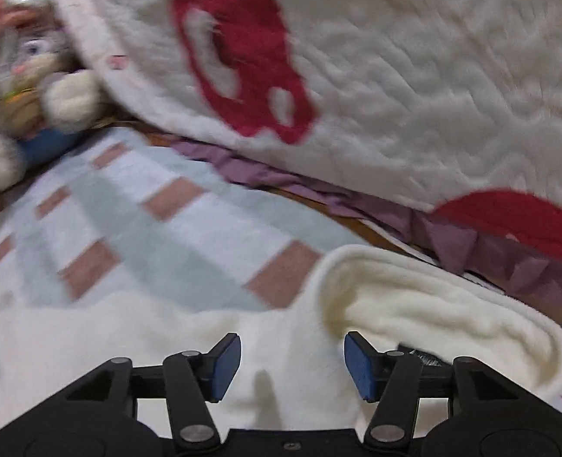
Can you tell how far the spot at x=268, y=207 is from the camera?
Its depth is about 323 mm.
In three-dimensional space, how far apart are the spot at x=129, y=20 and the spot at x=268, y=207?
About 386 mm apart.
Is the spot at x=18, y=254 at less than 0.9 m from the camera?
Yes.
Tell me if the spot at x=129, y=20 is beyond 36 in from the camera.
No.
